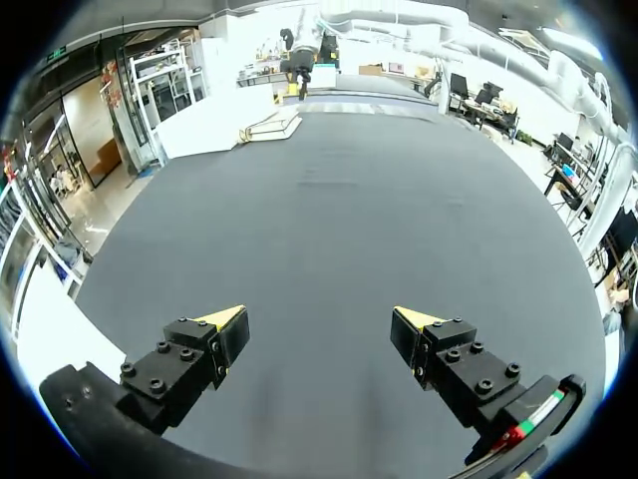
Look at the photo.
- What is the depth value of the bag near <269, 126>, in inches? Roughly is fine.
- About 24 inches from the camera.
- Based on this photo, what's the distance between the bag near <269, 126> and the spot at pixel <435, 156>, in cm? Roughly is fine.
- Somewhere around 52 centimeters.
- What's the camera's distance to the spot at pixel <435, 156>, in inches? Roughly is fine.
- I'd estimate 19 inches.
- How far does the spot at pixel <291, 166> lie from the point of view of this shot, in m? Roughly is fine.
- Close to 0.47 meters.
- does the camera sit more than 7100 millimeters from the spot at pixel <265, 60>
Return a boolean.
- false
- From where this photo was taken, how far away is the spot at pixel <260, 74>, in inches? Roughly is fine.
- Maybe 146 inches.
